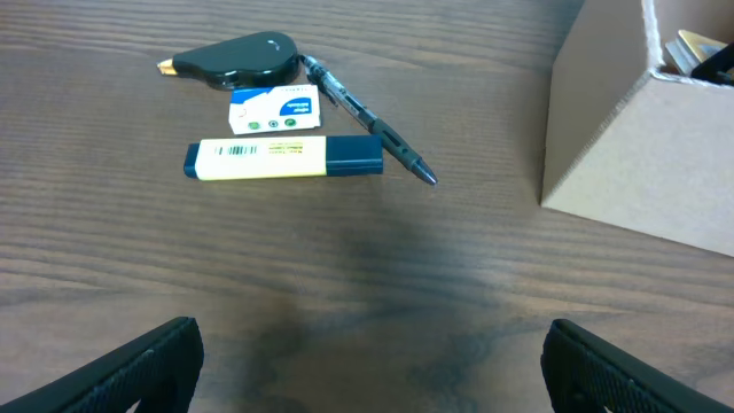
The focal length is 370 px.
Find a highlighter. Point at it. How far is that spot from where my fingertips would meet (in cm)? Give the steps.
Where the fingertips would meet: at (366, 339), depth ≈ 9.5 cm
Highlighter: at (281, 158), depth ≈ 21.5 cm
Forward = object depth − fingertip depth = 21.5 − 9.5 = 12.0 cm
Right of the fingertips ≈ -5.0 cm
Down from the fingertips ≈ -6.2 cm
Total distance = √(forward² + right² + down²) = √(12.0² + (-5.0)² + (-6.2)²) = 14.4 cm
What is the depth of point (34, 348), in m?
0.173
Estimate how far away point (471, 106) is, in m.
0.261
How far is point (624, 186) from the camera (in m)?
0.185
